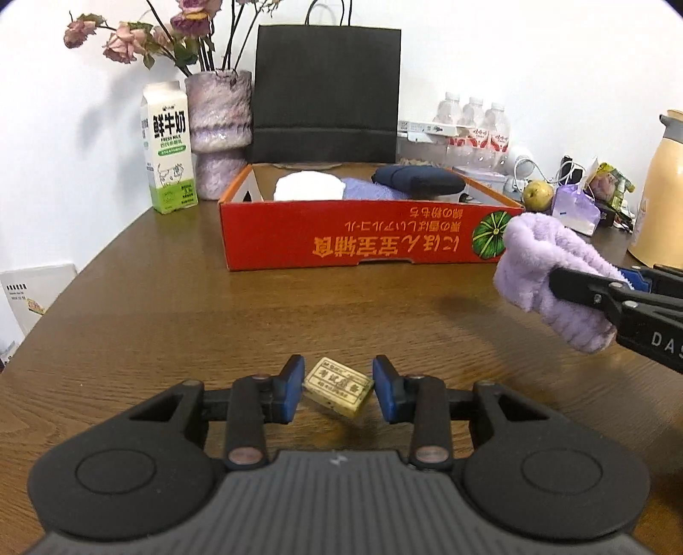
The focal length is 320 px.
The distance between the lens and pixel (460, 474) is 5.4cm.
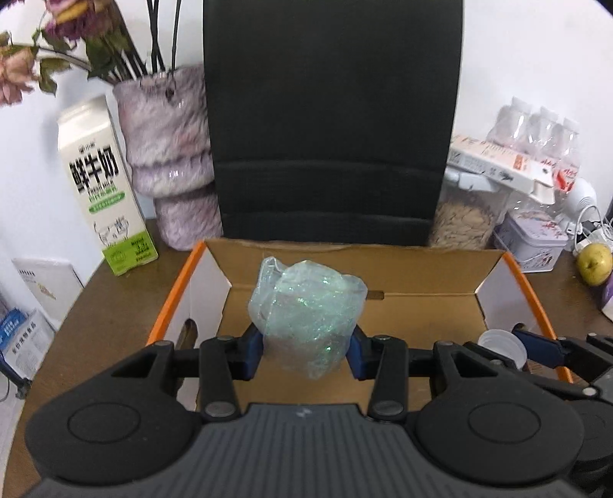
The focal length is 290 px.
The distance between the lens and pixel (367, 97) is 24.0cm.
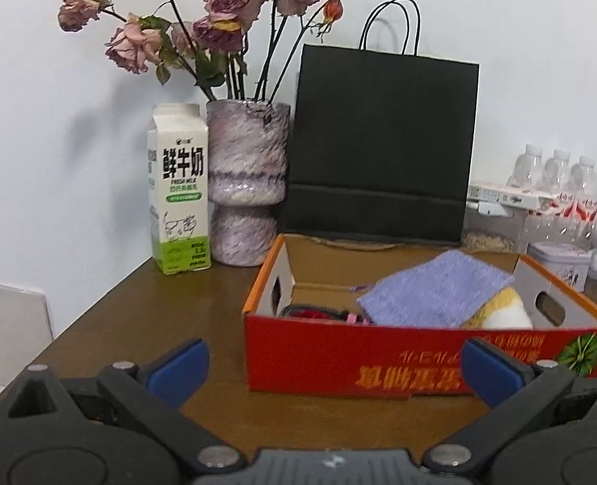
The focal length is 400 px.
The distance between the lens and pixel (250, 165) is 53.4cm.
